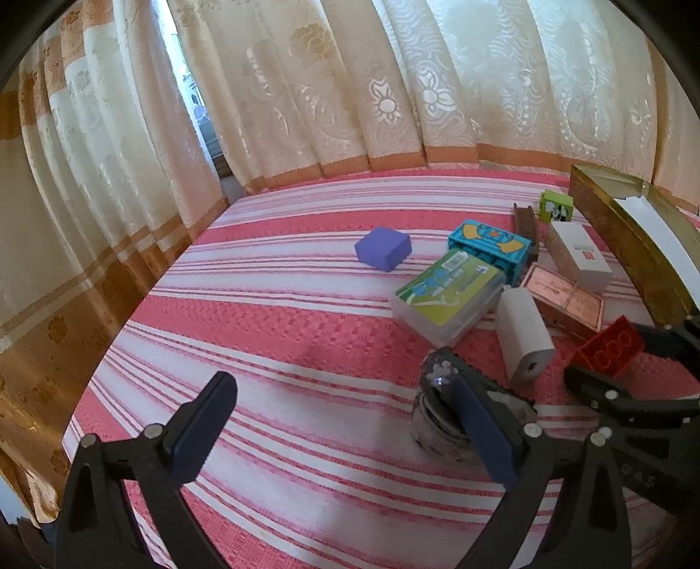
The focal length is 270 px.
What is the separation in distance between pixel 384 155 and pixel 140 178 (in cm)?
52.6

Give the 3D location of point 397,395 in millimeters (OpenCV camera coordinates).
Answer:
(33, 59, 153)

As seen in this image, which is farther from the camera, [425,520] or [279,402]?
[279,402]

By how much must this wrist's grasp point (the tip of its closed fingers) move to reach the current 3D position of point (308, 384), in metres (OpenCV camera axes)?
(-0.022, 0.023, 0.043)

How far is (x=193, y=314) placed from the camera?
0.267 metres

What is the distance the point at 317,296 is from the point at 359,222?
0.128 m

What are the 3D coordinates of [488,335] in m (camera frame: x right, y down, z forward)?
(0.100, 0.025, 0.164)

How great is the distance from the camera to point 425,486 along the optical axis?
10.9 cm

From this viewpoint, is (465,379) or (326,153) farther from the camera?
(326,153)

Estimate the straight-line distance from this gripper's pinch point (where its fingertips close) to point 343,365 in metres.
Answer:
0.049

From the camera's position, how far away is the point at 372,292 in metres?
0.222

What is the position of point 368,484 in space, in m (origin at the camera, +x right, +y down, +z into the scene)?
(0.014, 0.099, 0.118)

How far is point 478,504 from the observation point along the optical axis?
0.093 m

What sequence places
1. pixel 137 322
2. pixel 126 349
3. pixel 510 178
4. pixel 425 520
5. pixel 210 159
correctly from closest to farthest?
pixel 425 520 < pixel 126 349 < pixel 137 322 < pixel 510 178 < pixel 210 159

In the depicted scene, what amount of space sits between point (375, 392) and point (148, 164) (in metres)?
0.596

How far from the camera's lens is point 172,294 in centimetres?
31.6

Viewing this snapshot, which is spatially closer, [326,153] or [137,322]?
[137,322]

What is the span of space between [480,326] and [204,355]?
0.230m

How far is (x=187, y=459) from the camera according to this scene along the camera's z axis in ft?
0.199

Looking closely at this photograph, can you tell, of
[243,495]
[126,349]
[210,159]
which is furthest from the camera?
[210,159]

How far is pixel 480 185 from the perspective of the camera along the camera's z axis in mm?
322

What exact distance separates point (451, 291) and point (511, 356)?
58 millimetres

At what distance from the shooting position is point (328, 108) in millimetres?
363

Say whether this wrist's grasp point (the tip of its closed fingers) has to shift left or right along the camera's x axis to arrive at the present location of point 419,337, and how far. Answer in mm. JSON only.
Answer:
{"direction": "right", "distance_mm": 54}

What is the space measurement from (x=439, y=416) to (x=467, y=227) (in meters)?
0.163

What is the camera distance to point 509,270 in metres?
0.172

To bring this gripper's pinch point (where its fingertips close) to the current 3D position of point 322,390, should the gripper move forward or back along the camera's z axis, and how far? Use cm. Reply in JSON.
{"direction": "forward", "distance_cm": 3.7}
